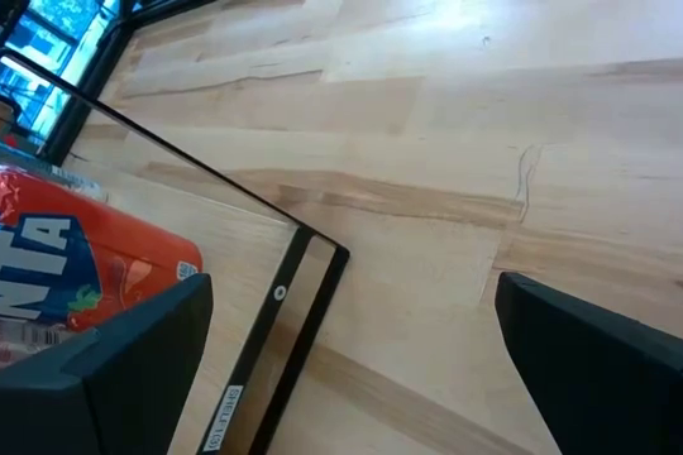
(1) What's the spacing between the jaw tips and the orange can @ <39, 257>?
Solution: 14.7cm
